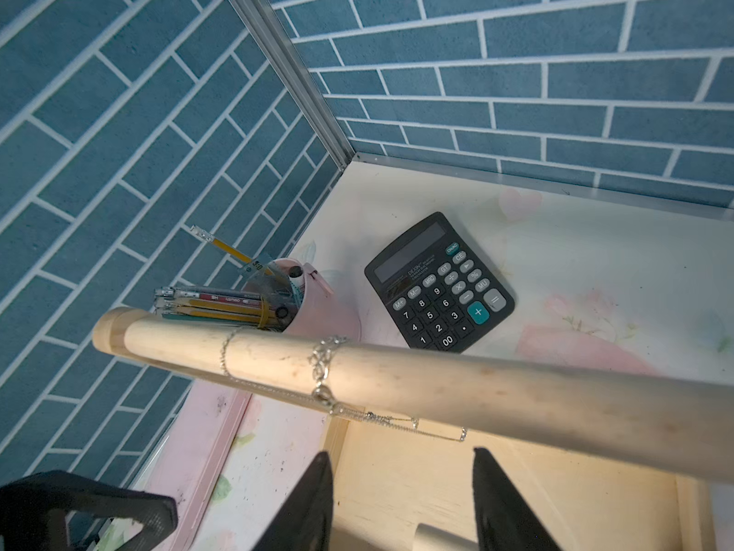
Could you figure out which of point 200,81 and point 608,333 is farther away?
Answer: Point 200,81.
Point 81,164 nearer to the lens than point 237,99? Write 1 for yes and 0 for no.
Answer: 1
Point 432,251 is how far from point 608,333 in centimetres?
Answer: 19.3 centimeters.
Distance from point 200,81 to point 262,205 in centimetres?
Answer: 17.2 centimeters.
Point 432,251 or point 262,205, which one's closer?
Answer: Point 432,251.
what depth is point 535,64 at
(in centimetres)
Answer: 29.5 centimeters.
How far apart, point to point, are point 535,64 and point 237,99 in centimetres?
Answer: 38.9 centimeters.
